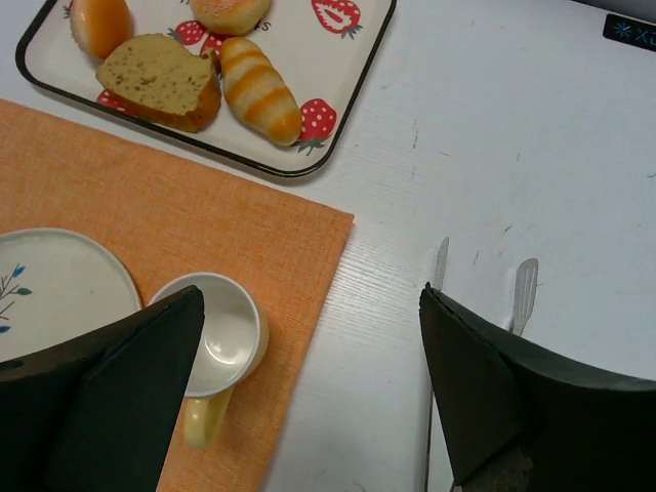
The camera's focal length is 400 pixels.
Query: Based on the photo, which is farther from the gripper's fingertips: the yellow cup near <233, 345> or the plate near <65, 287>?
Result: The plate.
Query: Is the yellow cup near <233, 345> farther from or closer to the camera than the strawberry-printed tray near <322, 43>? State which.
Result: Closer.
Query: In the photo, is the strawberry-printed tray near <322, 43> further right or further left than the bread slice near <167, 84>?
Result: Right.
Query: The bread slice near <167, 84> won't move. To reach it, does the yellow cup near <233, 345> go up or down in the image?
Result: Up.
